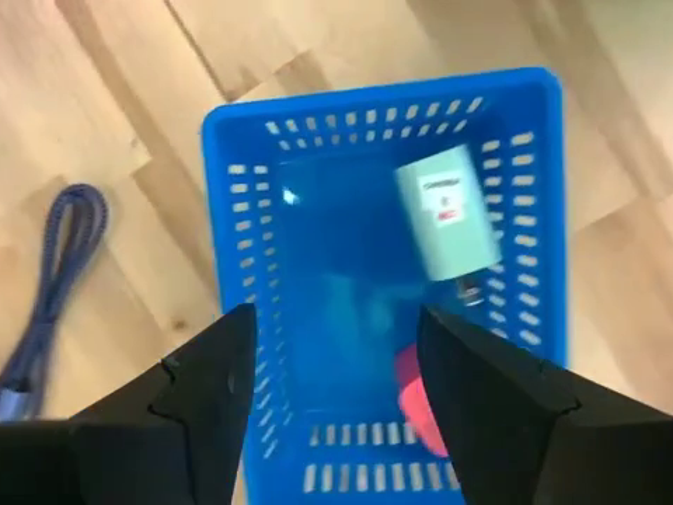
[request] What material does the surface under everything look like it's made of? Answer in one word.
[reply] Wood
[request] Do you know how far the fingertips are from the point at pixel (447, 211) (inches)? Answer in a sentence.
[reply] The gap between the jaw tips and the point at pixel (447, 211) is about 2.8 inches.
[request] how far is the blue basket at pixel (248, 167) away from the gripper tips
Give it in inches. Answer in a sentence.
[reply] The blue basket at pixel (248, 167) is located 3.5 inches from the end effector's fingertips.
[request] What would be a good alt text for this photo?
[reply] A gripper reaches over a blue plastic basket holding a pale green block-shaped item and a pink object, with a bundled cord lying to the left.
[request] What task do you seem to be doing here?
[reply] You seem to be picking up something from a container or placing something into it.
